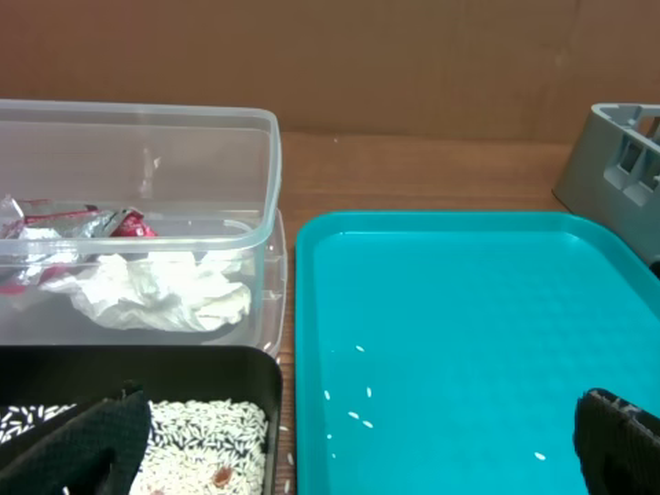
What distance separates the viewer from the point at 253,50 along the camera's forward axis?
0.548 meters

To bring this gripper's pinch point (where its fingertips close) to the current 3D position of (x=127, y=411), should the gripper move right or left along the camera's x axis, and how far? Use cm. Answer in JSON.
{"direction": "left", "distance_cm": 4.6}

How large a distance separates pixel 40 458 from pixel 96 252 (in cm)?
19.8

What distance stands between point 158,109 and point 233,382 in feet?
0.759

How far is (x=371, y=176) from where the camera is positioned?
0.509 meters

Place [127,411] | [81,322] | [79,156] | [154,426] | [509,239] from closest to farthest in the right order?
[127,411] < [154,426] < [81,322] < [79,156] < [509,239]

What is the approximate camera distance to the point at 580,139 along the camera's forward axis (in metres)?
0.456

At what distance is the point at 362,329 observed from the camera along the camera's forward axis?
1.043ft

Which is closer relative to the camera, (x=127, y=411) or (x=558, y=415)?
(x=127, y=411)

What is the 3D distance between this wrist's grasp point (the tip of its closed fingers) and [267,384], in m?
0.166

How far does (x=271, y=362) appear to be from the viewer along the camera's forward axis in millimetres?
243

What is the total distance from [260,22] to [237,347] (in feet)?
1.407

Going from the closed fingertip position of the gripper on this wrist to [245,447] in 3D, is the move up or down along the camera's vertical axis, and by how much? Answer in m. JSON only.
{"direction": "down", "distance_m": 0.073}

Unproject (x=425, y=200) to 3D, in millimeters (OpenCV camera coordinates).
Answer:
(103, -51, 473)

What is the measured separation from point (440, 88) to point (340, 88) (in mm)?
131

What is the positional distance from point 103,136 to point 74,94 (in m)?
0.270

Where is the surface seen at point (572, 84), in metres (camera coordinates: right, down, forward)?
(0.324, -0.217, 0.569)

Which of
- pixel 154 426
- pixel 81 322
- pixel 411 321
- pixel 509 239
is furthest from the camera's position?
pixel 509 239

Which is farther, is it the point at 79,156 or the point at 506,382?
the point at 79,156

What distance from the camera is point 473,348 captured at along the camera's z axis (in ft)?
1.006

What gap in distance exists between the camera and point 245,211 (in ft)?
1.379

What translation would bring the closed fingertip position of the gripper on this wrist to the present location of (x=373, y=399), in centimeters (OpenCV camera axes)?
(2.1, 5.9, 17.8)

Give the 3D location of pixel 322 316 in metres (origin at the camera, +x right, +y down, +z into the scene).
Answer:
(-0.005, 0.051, 0.327)

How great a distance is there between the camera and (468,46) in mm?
542

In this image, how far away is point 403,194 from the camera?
1.579 feet

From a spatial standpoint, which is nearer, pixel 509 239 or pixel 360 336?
pixel 360 336

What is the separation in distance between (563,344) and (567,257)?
0.113m
